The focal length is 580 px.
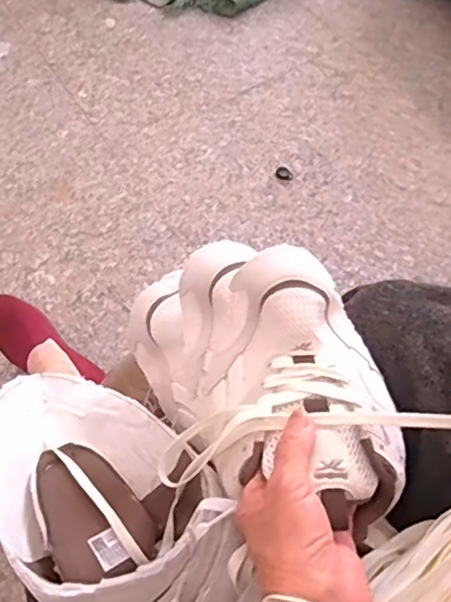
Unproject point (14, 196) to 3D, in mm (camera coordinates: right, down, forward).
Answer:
(-408, -203, 1096)

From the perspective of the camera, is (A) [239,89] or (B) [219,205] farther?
(A) [239,89]

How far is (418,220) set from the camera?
1064 mm

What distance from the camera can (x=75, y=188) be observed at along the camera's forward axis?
3.626 feet

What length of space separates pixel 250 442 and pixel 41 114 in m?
1.038

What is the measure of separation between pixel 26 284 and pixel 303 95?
68.7 centimetres

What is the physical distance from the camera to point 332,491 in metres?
0.365

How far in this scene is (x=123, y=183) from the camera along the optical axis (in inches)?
43.71

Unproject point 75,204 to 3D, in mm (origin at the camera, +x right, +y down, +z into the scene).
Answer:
(-285, -184, 1087)

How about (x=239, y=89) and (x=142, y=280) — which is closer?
(x=142, y=280)

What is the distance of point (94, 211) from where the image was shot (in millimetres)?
1077

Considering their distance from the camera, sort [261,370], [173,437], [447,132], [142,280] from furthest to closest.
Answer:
[447,132], [142,280], [173,437], [261,370]

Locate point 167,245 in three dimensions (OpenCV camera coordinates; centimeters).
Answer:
(-10.4, -10.0, 103.7)

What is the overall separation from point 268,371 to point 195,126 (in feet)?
2.885

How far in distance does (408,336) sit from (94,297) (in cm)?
65.3

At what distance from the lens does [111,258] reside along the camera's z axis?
1.025 m

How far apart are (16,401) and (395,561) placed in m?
0.305

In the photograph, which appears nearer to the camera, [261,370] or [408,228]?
[261,370]

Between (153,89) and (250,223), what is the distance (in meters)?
0.412

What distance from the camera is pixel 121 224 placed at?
3.490 ft

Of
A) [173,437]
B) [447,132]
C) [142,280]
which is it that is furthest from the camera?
[447,132]

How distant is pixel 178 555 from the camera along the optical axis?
37.3 centimetres

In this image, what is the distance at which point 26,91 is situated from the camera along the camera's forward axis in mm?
1234
